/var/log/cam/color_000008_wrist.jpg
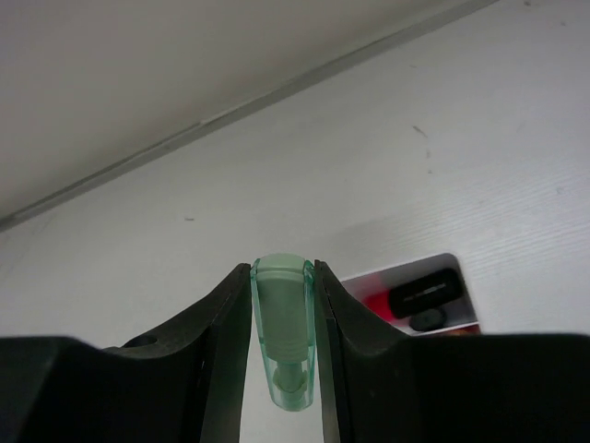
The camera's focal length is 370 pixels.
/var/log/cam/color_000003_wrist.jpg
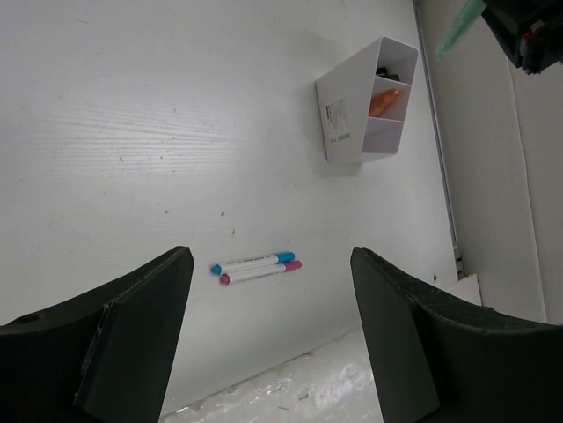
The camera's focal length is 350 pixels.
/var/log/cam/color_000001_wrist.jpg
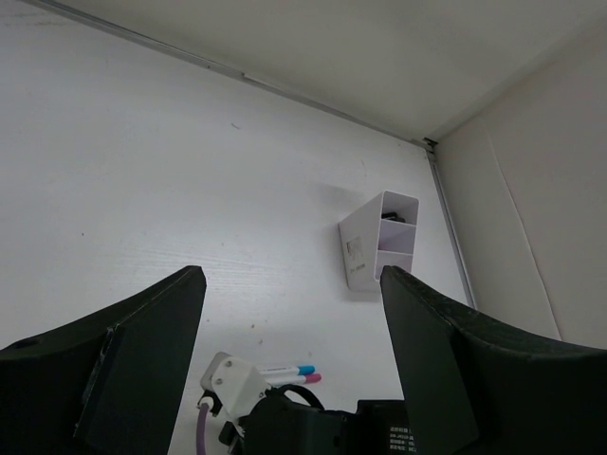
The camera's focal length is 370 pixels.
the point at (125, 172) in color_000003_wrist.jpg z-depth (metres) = 0.366
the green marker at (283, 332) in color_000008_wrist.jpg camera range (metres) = 0.151
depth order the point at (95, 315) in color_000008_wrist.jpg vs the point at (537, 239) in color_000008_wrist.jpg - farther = point at (95, 315) in color_000008_wrist.jpg
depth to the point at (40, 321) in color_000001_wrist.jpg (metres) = 0.421
